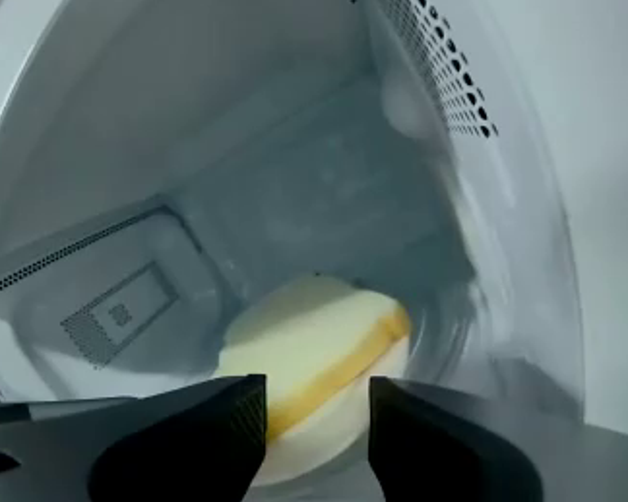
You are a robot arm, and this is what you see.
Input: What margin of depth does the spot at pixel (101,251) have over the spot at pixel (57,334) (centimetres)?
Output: Around 5.6cm
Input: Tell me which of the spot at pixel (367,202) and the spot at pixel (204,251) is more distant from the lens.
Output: The spot at pixel (204,251)
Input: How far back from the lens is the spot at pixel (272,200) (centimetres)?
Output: Around 31.7cm
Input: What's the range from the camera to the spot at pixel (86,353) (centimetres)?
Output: Around 21.4cm
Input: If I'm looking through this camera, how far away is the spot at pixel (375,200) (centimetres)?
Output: Around 28.7cm
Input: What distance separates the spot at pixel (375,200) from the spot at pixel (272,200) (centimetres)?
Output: Around 11.2cm
